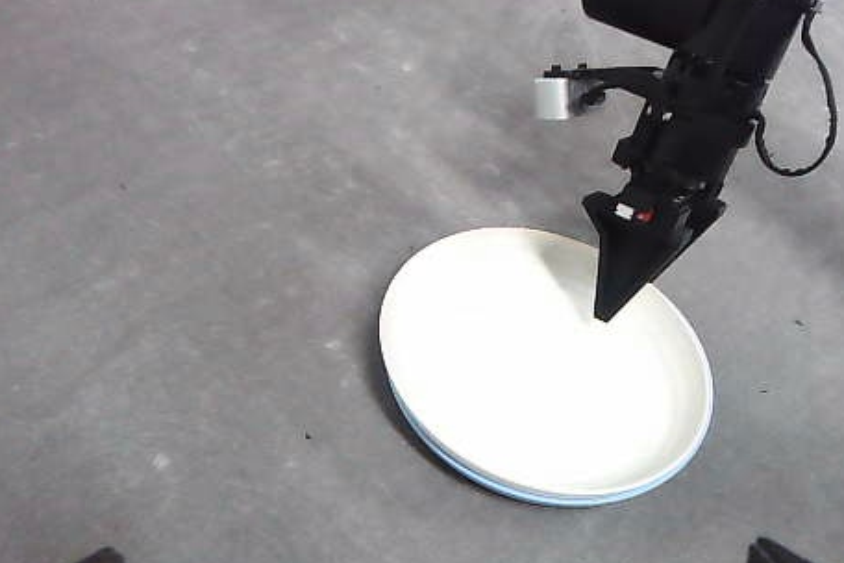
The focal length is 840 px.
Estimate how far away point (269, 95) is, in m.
0.664
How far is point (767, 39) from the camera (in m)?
0.426
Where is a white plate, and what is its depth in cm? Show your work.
Location: (556, 406)
Edge pixels: (396, 275), (685, 462)
Size in the image = √((685 − 396)² + (462 − 275)²) = 344 px
Real size ≈ 20.4 cm
Depth = focal length × real size / size in the image = 840 × 20.4 / 344 = 49.8 cm
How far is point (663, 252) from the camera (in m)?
0.489
